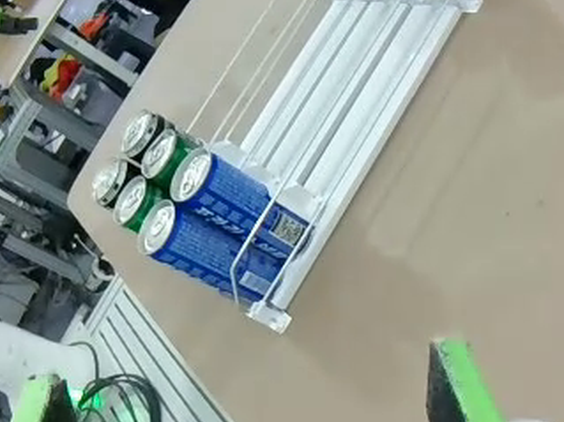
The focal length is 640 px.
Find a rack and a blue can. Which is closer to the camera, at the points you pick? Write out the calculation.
Rack: at (306, 124), depth ≈ 70.2 cm
Blue can: at (209, 189), depth ≈ 52.9 cm
Depths: 52.9 < 70.2
Closer: blue can
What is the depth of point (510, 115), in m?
0.515
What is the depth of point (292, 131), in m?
0.716
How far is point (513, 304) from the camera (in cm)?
43.4
